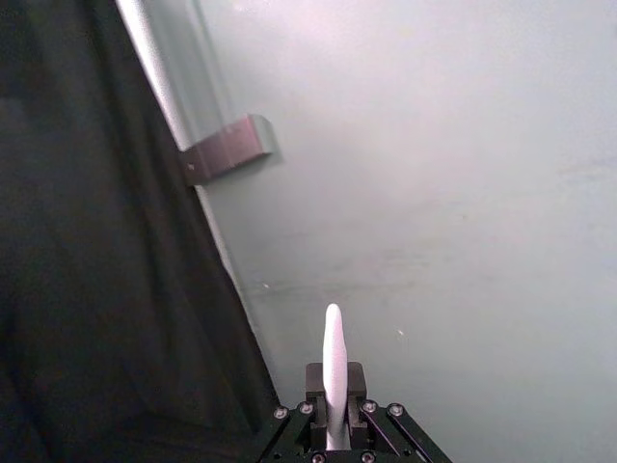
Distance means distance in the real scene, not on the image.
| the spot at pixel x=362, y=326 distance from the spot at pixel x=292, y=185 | 34.1 cm |
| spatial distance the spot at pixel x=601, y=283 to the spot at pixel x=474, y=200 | 21.9 cm |
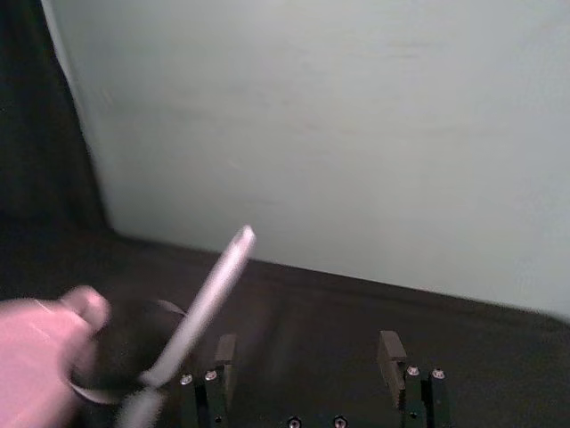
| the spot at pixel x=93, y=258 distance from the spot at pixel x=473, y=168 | 67.6 cm |
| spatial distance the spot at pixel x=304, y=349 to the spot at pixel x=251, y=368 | 5.9 cm |
